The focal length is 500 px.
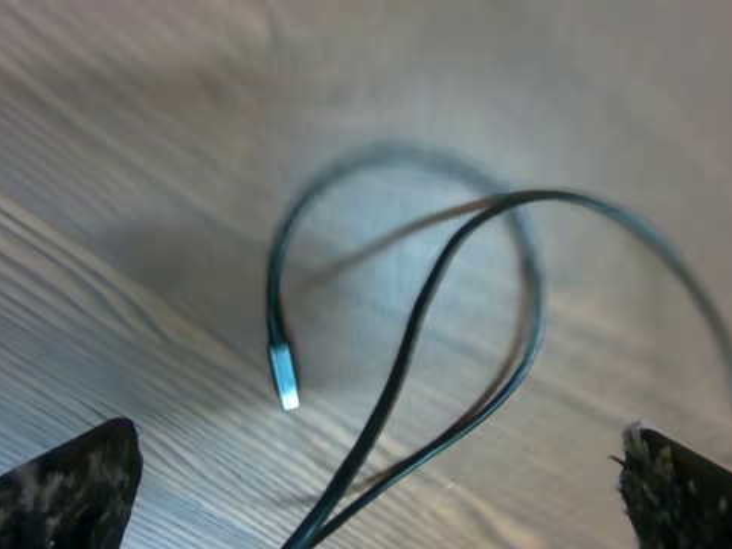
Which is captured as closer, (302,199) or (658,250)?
(302,199)

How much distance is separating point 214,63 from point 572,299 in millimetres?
204

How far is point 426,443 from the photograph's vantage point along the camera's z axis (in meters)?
0.247

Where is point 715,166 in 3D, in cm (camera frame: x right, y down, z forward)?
(19.4, -6.0, 26.3)

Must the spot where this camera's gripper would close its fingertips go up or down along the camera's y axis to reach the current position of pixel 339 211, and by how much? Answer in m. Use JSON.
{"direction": "up", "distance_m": 0.063}

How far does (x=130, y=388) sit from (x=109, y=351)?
0.018 meters

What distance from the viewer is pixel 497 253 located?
24.3 cm

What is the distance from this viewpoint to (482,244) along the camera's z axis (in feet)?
0.791

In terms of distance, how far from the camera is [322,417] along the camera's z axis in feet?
0.771

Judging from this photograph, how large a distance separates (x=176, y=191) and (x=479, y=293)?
147 mm

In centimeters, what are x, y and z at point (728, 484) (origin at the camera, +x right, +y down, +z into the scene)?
(5.2, 3.0, 6.8)

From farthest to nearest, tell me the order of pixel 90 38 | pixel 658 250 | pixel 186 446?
pixel 658 250 > pixel 186 446 > pixel 90 38

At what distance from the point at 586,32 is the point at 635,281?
131 mm

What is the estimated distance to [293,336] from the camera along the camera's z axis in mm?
229

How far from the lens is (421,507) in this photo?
0.821 ft

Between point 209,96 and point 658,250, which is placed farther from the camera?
point 658,250

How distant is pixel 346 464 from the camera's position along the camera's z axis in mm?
240

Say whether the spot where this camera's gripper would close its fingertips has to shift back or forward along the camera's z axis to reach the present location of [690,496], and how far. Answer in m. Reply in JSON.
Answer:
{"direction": "back", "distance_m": 0.022}

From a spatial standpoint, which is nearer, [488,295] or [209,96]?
[209,96]

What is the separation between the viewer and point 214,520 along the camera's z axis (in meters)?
0.231

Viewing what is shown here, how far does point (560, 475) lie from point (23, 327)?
10.52 inches

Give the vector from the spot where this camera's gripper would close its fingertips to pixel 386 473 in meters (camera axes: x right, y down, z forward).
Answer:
(0.007, 0.065, 0.149)

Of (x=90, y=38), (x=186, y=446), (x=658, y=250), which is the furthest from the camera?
(x=658, y=250)

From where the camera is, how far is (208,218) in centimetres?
21.6

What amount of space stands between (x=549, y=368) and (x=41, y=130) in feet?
0.836

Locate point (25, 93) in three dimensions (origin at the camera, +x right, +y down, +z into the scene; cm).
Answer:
(-13.3, -7.1, 19.9)

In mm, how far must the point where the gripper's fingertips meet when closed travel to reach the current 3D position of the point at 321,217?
145
